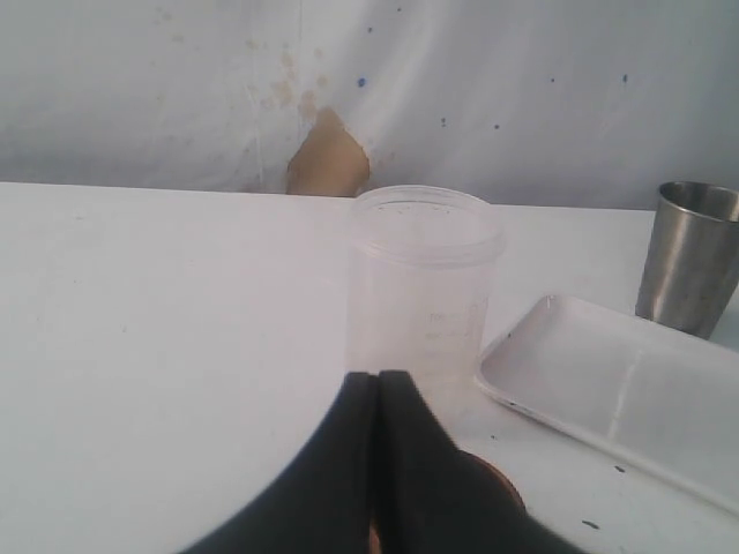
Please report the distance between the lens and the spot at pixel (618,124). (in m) Looks like 0.742 metres.
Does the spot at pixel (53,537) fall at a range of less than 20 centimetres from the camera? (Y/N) N
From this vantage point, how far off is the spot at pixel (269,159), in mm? The camera is 737 millimetres from the spot at pixel (269,159).
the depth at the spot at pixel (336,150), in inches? Around 28.9 inches.
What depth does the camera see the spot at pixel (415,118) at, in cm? Maybe 72.1 centimetres.
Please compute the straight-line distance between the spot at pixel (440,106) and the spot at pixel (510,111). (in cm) About 9.1 centimetres.
